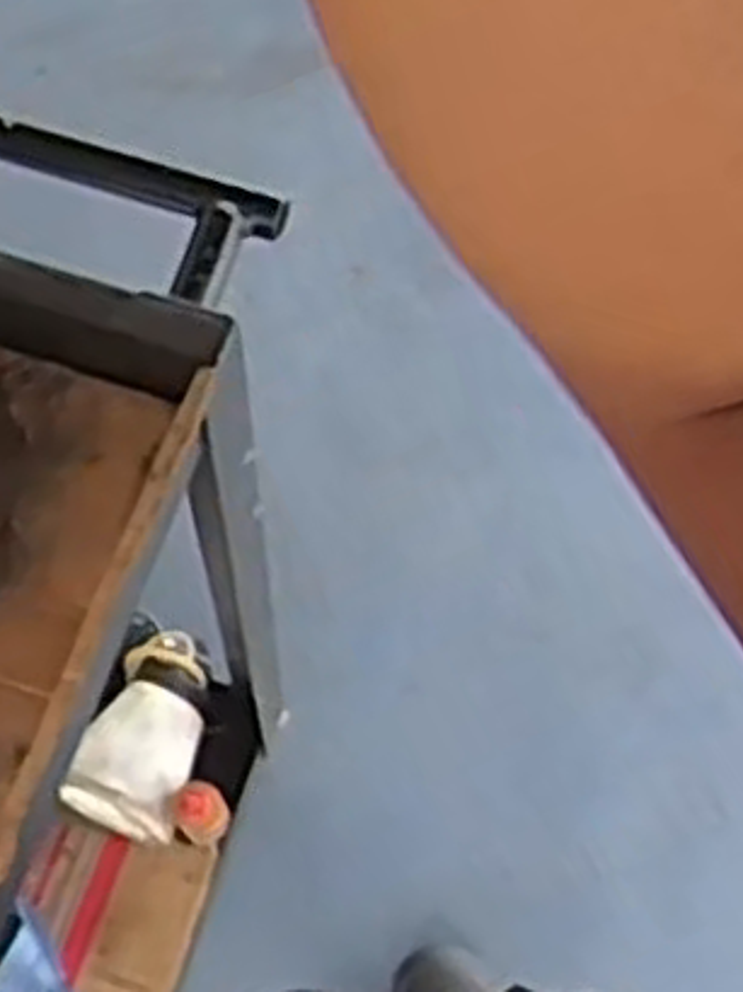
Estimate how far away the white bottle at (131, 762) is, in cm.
139.2
